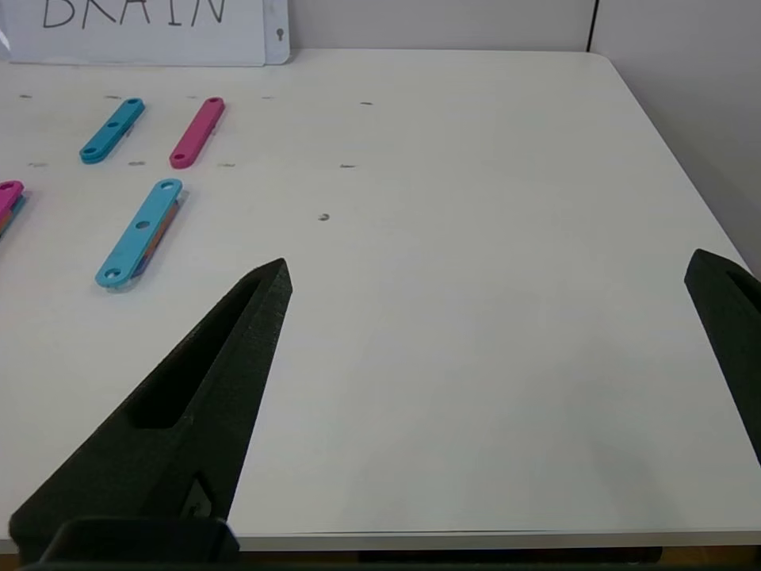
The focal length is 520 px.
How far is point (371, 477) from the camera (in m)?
0.239
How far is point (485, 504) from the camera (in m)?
0.230
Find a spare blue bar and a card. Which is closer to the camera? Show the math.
Spare blue bar: at (112, 129), depth: about 46.5 cm
Card: at (136, 28), depth: about 59.1 cm
Depths: 46.5 < 59.1
Closer: spare blue bar
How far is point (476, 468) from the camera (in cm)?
24.3
